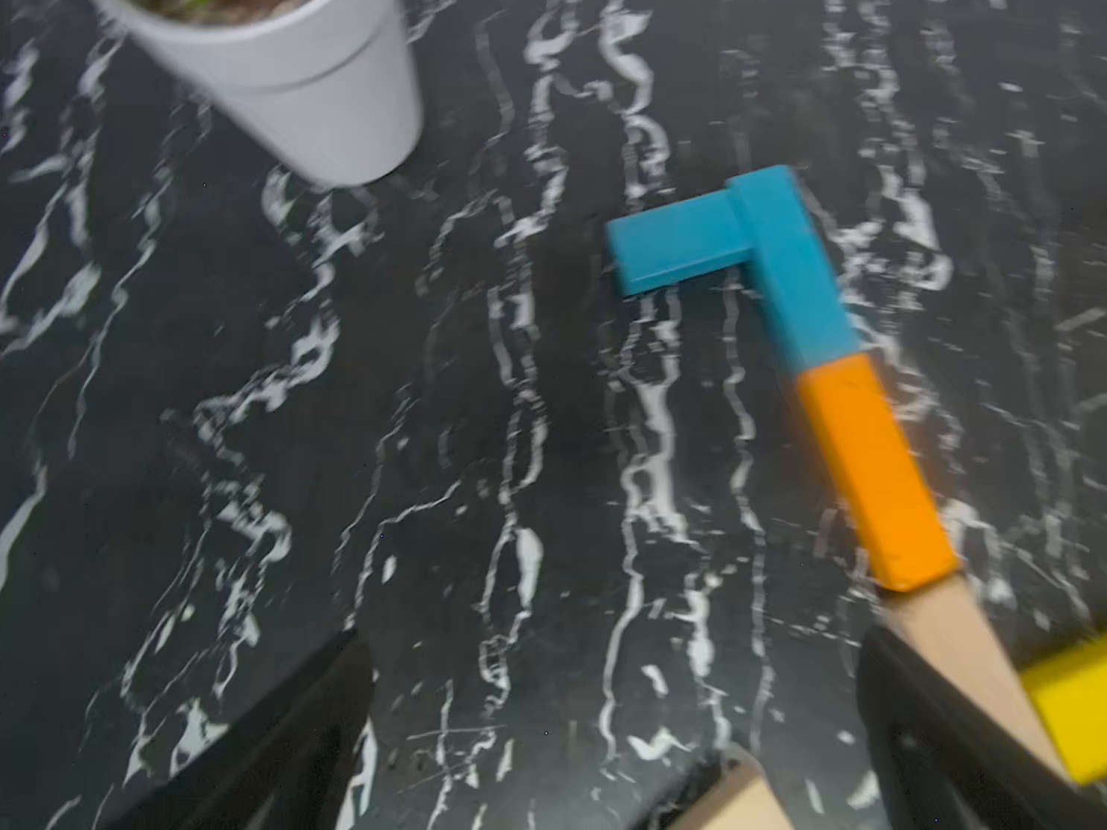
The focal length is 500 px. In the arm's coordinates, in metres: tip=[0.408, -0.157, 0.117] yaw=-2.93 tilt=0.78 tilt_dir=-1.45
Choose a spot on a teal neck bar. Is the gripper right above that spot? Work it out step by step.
Teal neck bar: at (796, 269)
Where the gripper would land: (592, 595)
Offset right in the image ≈ 0.086 m
Offset up in the image ≈ 0.125 m
Image right, in the arm's axes = (cos(yaw), sin(yaw)) = (cos(-2.93), sin(-2.93)) = (-0.978, -0.210)
Image up, in the arm's axes = (-sin(yaw), cos(yaw)) = (0.210, -0.978)
Move = offset right × image right + offset up × image up = 0.086 × (-0.978, -0.210) + 0.125 × (0.210, -0.978) = (-0.058, -0.140) m
New position = tip + move = (0.408, -0.157) + (-0.058, -0.140) = (0.350, -0.297) m
Distance to move = √((-0.058)² + (-0.140)²) = 0.152 m
Lined up (within 0.02 m)? 0.152 ≥ 0.02, so no
